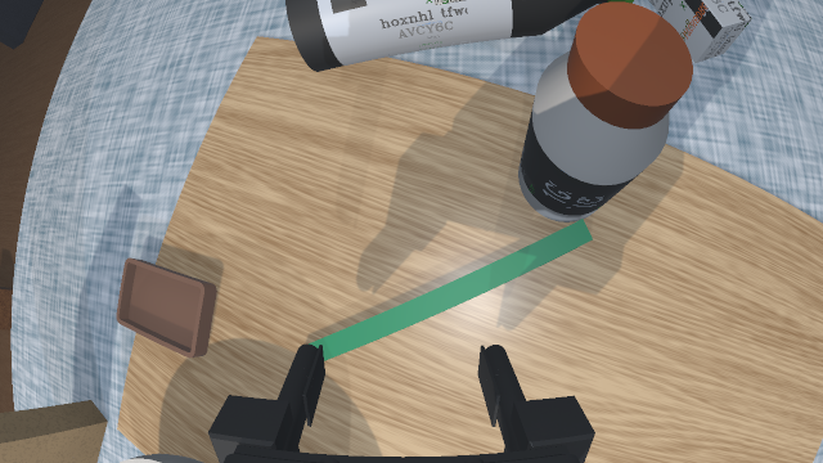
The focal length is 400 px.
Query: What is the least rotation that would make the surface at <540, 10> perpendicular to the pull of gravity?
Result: About 73 degrees.
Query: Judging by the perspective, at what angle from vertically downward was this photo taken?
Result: About 14 degrees.
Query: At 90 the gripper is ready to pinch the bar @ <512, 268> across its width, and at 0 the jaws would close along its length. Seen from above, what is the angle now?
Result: About 24 degrees.
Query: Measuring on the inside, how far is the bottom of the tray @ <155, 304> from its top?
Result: About 0.8 cm.
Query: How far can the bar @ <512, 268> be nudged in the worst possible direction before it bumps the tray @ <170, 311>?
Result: About 5.7 cm.
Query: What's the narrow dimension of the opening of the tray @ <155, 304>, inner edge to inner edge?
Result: About 3.5 cm.
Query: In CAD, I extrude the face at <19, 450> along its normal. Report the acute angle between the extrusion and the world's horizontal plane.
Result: About 0 degrees.
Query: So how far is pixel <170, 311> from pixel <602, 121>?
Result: About 22.4 cm.
